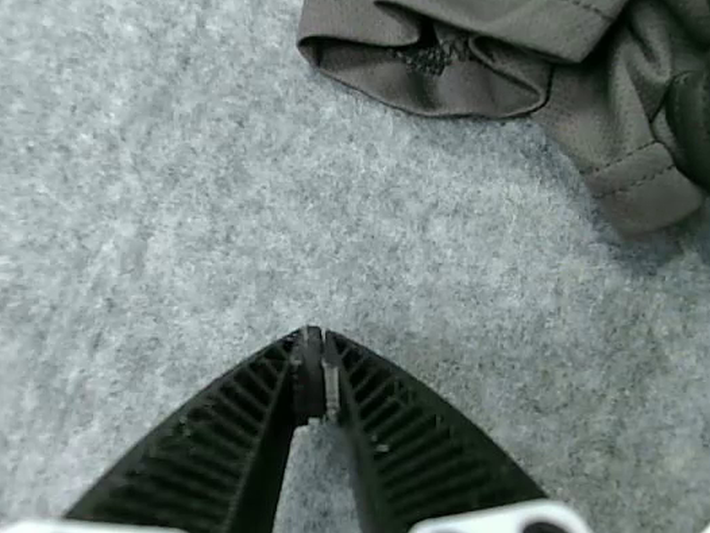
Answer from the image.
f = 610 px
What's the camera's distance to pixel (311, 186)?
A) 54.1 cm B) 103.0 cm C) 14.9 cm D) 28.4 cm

C

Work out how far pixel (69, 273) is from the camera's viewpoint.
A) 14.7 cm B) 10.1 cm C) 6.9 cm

A

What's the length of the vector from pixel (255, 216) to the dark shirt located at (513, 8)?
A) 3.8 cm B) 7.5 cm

B

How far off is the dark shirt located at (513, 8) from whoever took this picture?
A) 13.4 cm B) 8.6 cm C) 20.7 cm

A

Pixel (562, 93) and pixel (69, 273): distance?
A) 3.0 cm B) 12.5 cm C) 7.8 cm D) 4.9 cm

B

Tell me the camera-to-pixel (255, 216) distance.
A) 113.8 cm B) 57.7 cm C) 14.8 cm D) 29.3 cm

C

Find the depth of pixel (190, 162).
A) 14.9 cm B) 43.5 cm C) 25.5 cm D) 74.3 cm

A

